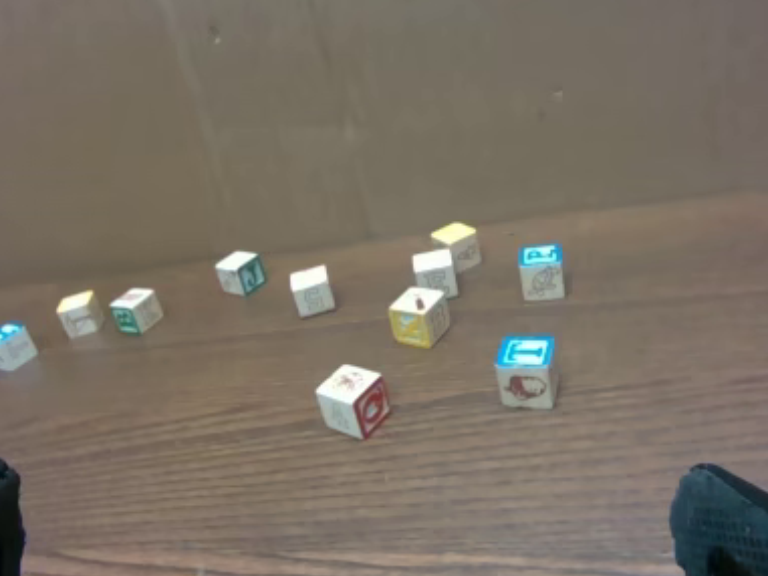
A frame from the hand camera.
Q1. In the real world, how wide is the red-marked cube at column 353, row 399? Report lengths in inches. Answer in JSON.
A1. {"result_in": 1.8}

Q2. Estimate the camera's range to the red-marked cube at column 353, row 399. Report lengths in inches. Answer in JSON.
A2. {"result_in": 14.9}

